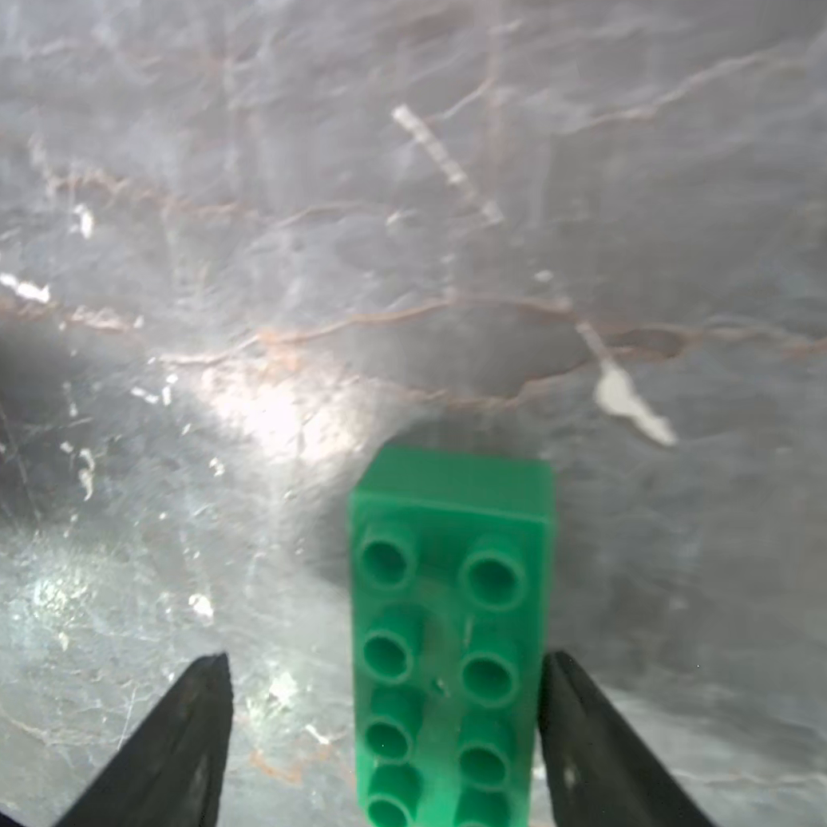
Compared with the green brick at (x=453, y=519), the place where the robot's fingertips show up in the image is lower.
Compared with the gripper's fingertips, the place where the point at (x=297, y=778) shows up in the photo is lower.
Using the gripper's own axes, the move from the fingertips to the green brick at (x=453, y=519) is 1.0 cm to the right, 3.4 cm up and 0.1 cm forward.
